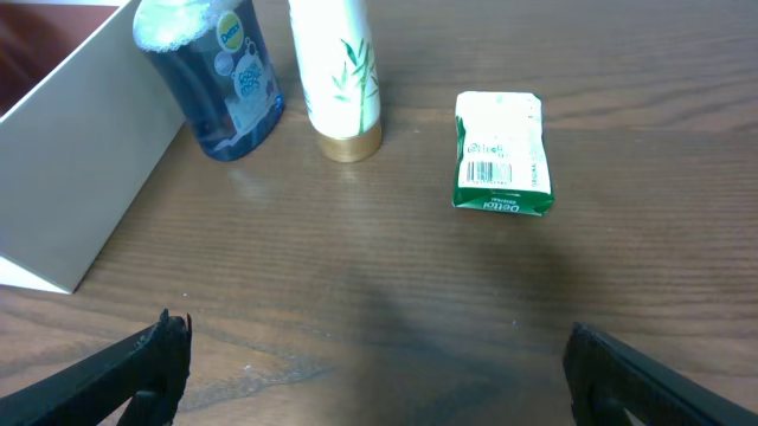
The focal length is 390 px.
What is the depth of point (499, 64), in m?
0.327
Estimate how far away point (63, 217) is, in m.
0.215
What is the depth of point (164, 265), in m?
0.235
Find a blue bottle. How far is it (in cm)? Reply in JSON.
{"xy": [198, 37], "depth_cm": 21.5}
